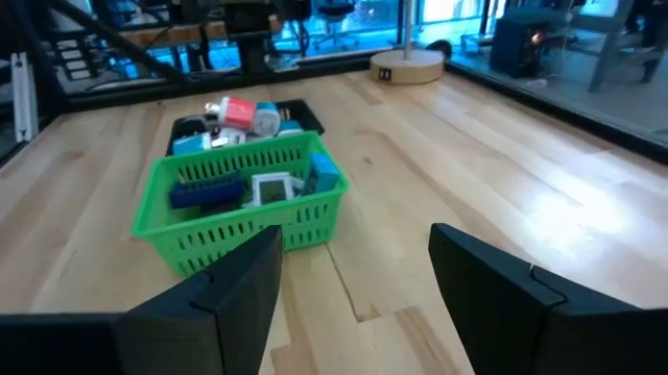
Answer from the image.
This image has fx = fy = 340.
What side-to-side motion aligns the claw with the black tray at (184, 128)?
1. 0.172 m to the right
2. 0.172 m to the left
2. 0.172 m to the left

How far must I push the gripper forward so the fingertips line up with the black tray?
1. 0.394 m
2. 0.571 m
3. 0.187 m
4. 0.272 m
4. 0.272 m

